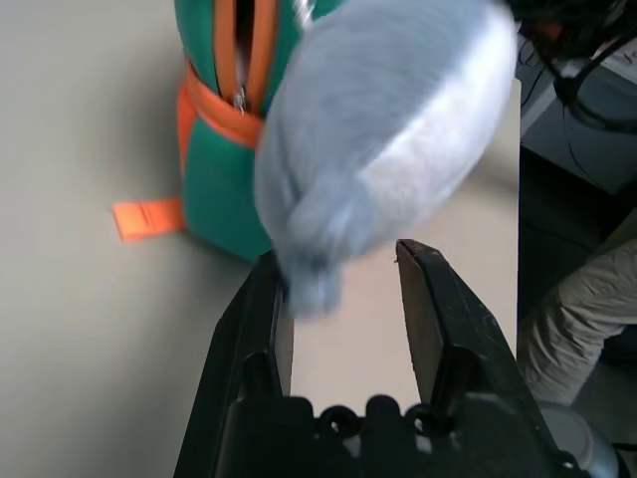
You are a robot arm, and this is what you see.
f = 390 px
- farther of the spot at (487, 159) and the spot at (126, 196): spot at (487, 159)
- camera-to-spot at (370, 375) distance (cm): 21.8
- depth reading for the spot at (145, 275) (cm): 21.0
